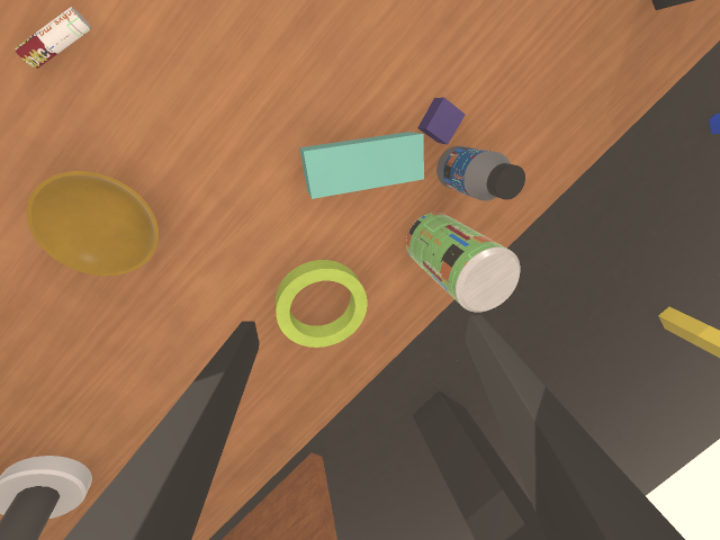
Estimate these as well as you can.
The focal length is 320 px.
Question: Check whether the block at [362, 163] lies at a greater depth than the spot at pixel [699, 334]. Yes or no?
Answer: no

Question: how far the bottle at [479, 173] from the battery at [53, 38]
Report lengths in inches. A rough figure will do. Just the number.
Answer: 13

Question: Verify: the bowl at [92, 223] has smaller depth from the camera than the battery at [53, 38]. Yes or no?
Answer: no

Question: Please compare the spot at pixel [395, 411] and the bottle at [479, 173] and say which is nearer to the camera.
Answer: bottle at [479, 173]

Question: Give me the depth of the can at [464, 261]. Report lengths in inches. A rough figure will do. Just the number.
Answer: 11

